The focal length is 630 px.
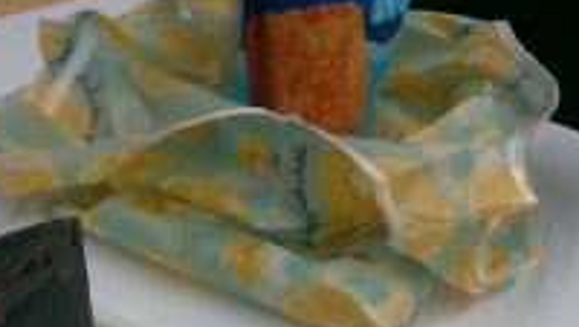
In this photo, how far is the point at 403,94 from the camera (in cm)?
41.5

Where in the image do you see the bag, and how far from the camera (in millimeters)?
(308, 209), 269 millimeters

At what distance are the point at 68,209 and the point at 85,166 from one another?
3.1 centimetres

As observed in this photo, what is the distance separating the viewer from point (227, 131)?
0.867 feet

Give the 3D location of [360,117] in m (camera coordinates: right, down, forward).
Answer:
(0.039, -0.025, 0.346)

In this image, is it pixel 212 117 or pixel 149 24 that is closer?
pixel 212 117

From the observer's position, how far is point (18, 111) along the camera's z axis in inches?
10.44

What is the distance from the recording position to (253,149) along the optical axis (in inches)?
10.49

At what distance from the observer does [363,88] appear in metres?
0.34

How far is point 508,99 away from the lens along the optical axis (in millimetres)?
355

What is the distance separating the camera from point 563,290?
31.0cm

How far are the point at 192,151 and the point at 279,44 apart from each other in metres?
0.06

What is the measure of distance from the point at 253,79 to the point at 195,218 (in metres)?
0.07

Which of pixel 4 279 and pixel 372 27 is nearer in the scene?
pixel 4 279

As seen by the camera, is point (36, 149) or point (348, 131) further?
point (348, 131)

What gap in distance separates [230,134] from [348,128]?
94mm

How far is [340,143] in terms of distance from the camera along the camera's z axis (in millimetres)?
239

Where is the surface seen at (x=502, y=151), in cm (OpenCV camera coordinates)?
(9.6, -0.5, 27.7)
